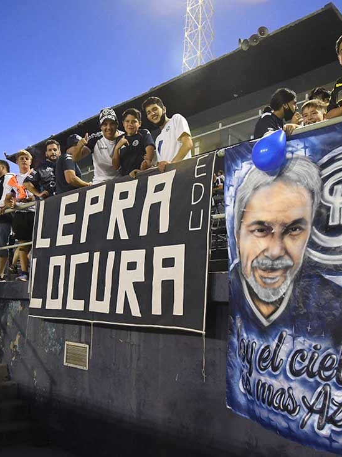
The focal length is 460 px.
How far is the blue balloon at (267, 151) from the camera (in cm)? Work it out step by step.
Edges: (272, 131), (272, 173)
Actual span: about 32.2 cm
Span in the image = 173 - 131 = 42 px
Depth = focal length * actual span / span in the image = 460 * 32.2 / 42 = 352.7 cm
